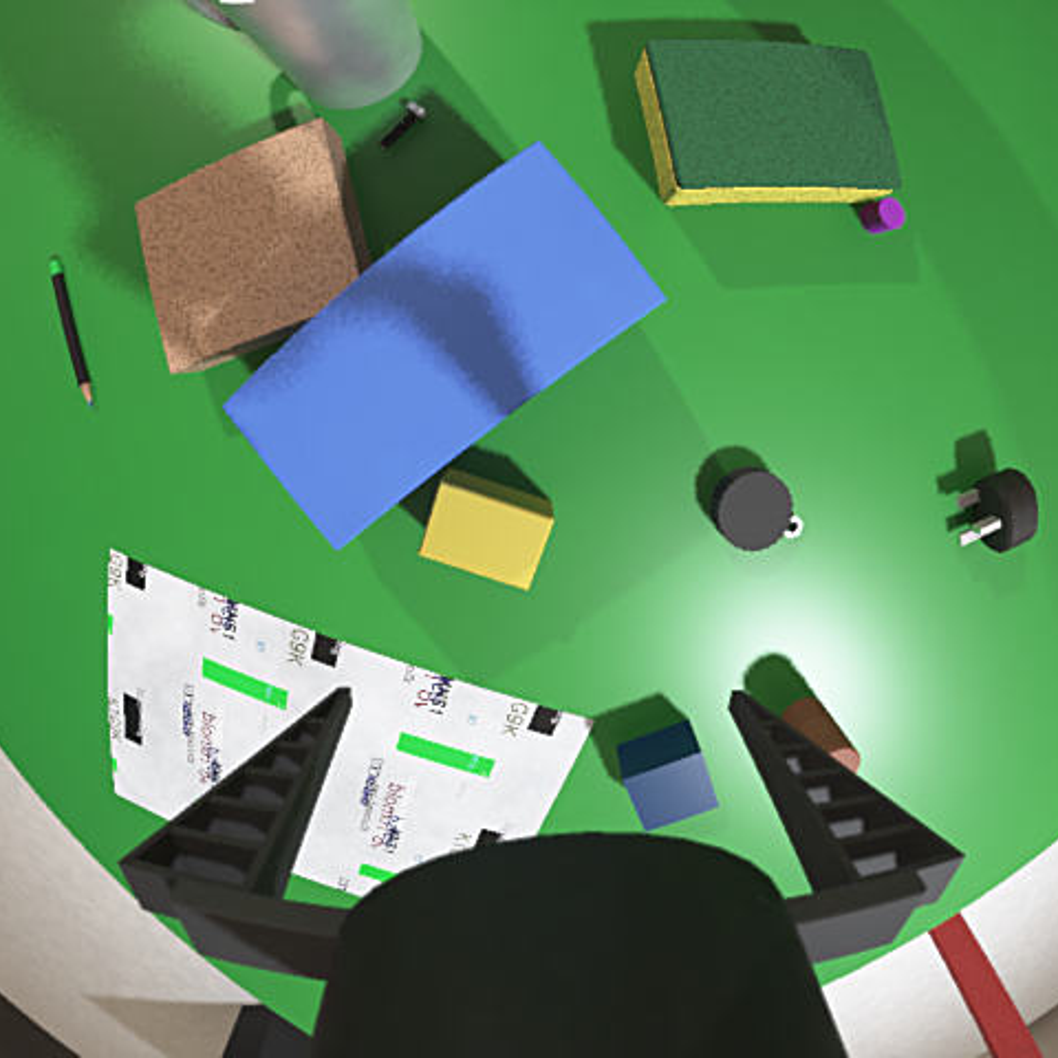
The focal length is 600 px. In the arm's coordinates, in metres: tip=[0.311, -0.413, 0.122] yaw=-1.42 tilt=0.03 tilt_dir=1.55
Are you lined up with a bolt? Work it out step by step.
Bolt: at (404, 124)
Where the gripper would land: (539, 538)
Gap right in the picture ~ -0.064 m
Gap up in the picture ~ 0.196 m
Picture right, in the arm's axes = (cos(yaw), sin(yaw)) = (cos(-1.42), sin(-1.42)) = (0.150, -0.989)
Picture up, in the arm's axes = (-sin(yaw), cos(yaw)) = (0.989, 0.150)
Move = gap right * picture right + gap up * picture up = -0.064 * (0.150, -0.989) + 0.196 * (0.989, 0.150) = (0.184, 0.093) m
Goal = tip + move = (0.311, -0.413) + (0.184, 0.093) = (0.495, -0.320) m
Distance to move = sqrt(0.184**2 + 0.093**2) = 0.206 m
Lined up (within 0.02 m)? 0.206 >= 0.02, so no
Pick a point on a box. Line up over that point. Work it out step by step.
Box: at (441, 342)
Where the gripper would land: (539, 538)
Gap right in the picture ~ -0.036 m
Gap up in the picture ~ 0.090 m
Picture right, in the arm's axes = (cos(yaw), sin(yaw)) = (cos(-1.42), sin(-1.42)) = (0.150, -0.989)
Picture up, in the arm's axes = (-sin(yaw), cos(yaw)) = (0.989, 0.150)
Move = gap right * picture right + gap up * picture up = -0.036 * (0.150, -0.989) + 0.090 * (0.989, 0.150) = (0.084, 0.049) m
Goal = tip + move = (0.311, -0.413) + (0.084, 0.049) = (0.395, -0.364) m
Distance to move = sqrt(0.084**2 + 0.049**2) = 0.097 m
Lined up before the move (within 0.02 m)? 0.097 >= 0.02, so no
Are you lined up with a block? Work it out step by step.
Block: at (488, 527)
Where the gripper would land: (539, 538)
Gap right in the picture ~ -0.022 m
Gap up in the picture ~ 0.014 m
Picture right, in the arm's axes = (cos(yaw), sin(yaw)) = (cos(-1.42), sin(-1.42)) = (0.150, -0.989)
Picture up, in the arm's axes = (-sin(yaw), cos(yaw)) = (0.989, 0.150)
Move = gap right * picture right + gap up * picture up = -0.022 * (0.150, -0.989) + 0.014 * (0.989, 0.150) = (0.011, 0.024) m
Goal = tip + move = (0.311, -0.413) + (0.011, 0.024) = (0.322, -0.389) m
Distance to move = sqrt(0.011**2 + 0.024**2) = 0.026 m
Lined up (within 0.02 m)? 0.026 >= 0.02, so no
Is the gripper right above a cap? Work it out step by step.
Cap: at (752, 508)
Where the gripper would land: (539, 538)
Gap right in the picture ~ 0.099 m
Gap up in the picture ~ 0.022 m
Picture right, in the arm's axes = (cos(yaw), sin(yaw)) = (cos(-1.42), sin(-1.42)) = (0.150, -0.989)
Picture up, in the arm's axes = (-sin(yaw), cos(yaw)) = (0.989, 0.150)
Move = gap right * picture right + gap up * picture up = 0.099 * (0.150, -0.989) + 0.022 * (0.989, 0.150) = (0.037, -0.095) m
Goal = tip + move = (0.311, -0.413) + (0.037, -0.095) = (0.348, -0.508) m
Distance to move = sqrt(0.037**2 + (-0.095)**2) = 0.102 m
Lined up (within 0.02 m)? 0.102 >= 0.02, so no
